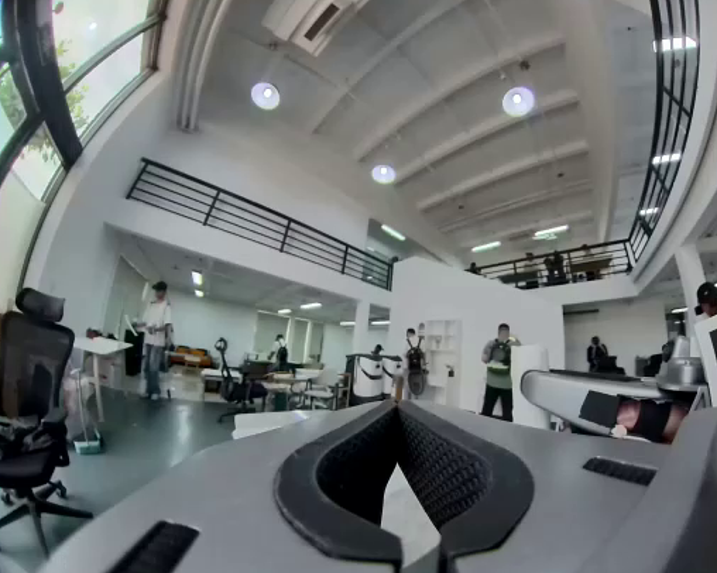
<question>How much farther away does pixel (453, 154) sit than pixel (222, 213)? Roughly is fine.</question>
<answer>1.2 metres</answer>
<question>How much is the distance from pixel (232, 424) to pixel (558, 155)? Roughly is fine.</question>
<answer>8.9 metres</answer>
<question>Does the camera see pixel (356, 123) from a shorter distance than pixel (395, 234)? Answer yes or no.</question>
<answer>yes</answer>
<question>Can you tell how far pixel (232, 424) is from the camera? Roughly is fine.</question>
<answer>2.5 metres</answer>
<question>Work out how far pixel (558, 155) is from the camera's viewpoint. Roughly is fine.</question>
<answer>3.7 metres</answer>
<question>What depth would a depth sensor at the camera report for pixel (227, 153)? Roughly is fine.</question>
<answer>3.9 metres</answer>
